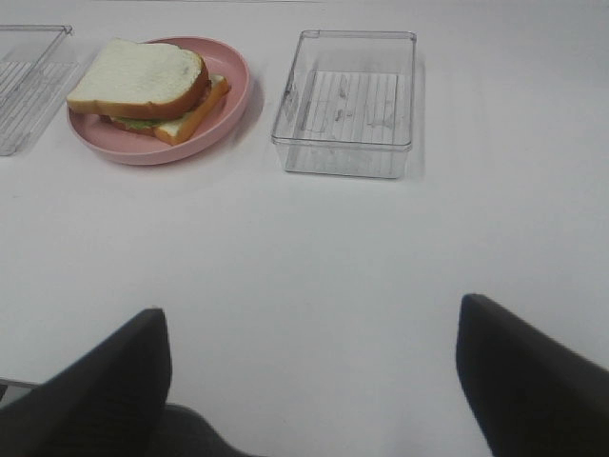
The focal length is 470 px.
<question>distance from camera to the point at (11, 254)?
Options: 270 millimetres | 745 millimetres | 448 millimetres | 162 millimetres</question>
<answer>448 millimetres</answer>
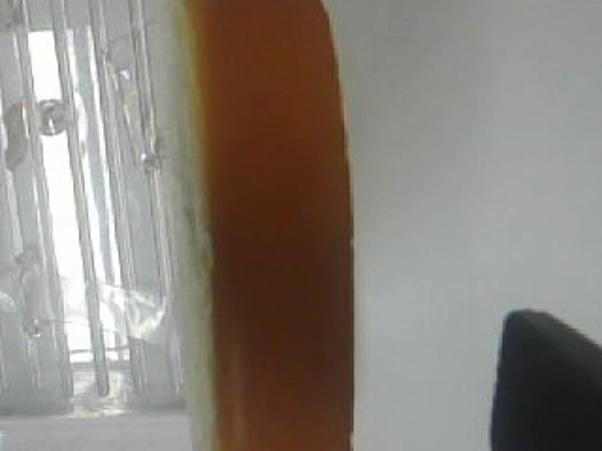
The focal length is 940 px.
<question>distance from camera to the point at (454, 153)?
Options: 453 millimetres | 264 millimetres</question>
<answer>264 millimetres</answer>
